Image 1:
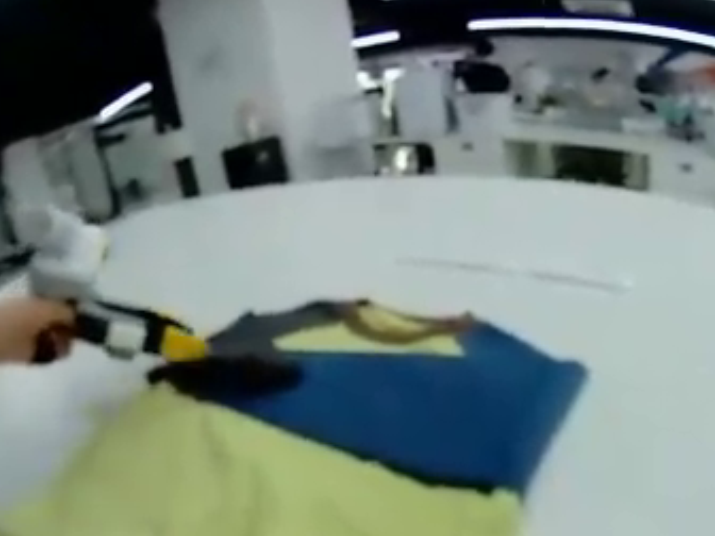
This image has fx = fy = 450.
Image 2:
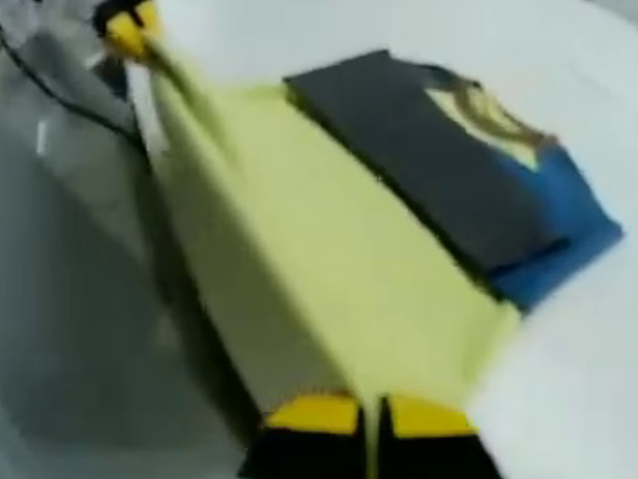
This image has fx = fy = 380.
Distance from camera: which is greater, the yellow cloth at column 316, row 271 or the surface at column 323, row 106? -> the surface at column 323, row 106
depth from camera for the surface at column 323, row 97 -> 0.37 m
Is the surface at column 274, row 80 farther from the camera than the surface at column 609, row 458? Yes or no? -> yes
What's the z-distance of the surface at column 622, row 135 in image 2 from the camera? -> 0.35 m
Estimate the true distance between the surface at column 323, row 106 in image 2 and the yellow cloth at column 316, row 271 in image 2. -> 0.19 m
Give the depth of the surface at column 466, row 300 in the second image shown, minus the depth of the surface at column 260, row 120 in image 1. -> -2.65 m
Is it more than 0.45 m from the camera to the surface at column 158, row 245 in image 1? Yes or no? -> yes
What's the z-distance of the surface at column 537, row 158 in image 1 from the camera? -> 2.71 m
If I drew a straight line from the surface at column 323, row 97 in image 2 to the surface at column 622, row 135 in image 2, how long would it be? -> 0.37 m
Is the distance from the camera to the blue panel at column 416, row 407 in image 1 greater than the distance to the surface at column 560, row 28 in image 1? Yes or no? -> no
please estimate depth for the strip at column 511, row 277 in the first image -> 0.50 m
